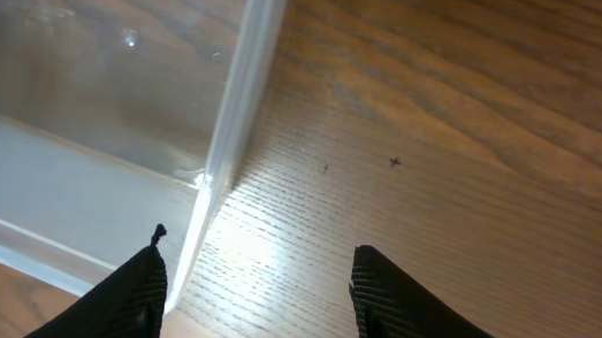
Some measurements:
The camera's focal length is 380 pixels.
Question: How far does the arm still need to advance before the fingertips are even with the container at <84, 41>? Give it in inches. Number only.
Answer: 6.6

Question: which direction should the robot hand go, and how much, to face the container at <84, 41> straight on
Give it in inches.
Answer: 4.3 left / 1.2 up

